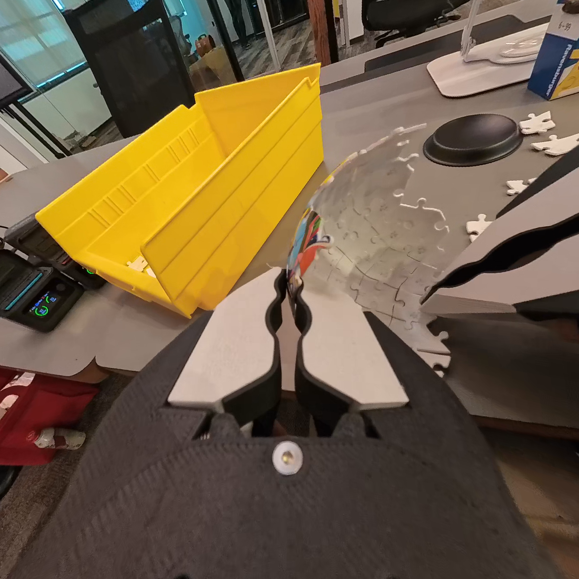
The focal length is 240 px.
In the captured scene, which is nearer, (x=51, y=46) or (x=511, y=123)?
(x=511, y=123)

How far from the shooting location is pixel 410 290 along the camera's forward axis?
0.180 metres

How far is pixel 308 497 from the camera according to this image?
0.144ft

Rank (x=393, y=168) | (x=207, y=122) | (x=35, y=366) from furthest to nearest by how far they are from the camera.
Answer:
(x=207, y=122) → (x=35, y=366) → (x=393, y=168)

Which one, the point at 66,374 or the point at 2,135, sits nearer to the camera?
the point at 66,374

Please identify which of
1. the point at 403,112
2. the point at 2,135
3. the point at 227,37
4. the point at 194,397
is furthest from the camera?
the point at 2,135

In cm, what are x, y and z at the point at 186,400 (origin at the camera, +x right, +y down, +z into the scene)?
(-2.7, 2.9, 6.4)

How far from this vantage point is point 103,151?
0.782 metres

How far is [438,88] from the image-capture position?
0.362 m

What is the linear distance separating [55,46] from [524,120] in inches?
245.33

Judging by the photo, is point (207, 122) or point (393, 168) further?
point (207, 122)

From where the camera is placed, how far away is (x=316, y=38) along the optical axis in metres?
2.082

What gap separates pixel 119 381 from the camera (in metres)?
1.146

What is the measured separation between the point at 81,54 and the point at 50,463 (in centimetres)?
597.5

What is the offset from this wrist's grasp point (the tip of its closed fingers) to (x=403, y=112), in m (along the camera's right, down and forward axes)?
(0.165, -0.247, 0.211)

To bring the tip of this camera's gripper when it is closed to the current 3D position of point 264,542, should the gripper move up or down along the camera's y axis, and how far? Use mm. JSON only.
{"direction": "down", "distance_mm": 51}

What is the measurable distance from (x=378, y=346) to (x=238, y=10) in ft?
22.096

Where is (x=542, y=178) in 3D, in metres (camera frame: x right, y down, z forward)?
(0.124, -0.054, 0.119)

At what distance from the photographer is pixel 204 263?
8.05 inches

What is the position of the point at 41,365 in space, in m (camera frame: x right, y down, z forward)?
(-0.296, 0.091, 0.289)

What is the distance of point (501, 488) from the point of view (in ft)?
0.157

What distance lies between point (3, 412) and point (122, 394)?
4.258 ft

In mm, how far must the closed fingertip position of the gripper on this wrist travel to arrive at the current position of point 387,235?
81

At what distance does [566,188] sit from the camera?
10.7 cm

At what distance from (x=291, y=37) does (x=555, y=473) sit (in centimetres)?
612.2

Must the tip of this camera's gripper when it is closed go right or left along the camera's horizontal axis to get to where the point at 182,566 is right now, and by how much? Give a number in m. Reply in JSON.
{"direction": "left", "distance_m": 0.017}

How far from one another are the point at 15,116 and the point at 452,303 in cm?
207.6
